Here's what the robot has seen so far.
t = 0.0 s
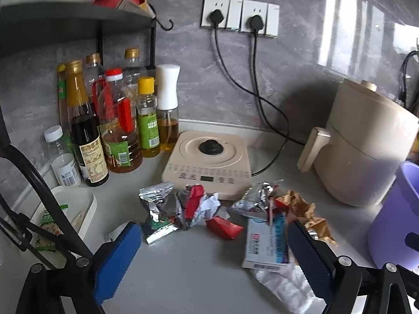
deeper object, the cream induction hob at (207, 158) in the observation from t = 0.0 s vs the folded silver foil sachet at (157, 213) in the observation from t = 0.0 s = The cream induction hob.
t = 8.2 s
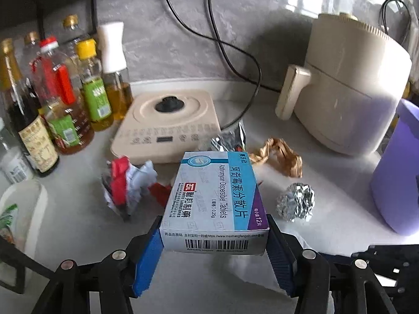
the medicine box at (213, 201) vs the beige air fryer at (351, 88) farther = The beige air fryer.
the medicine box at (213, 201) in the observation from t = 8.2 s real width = 6.2cm.
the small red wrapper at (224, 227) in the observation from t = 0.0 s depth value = 26.6cm.
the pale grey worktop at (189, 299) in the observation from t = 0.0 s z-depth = 19.8cm.
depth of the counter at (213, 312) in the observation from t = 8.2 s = 14.0cm.
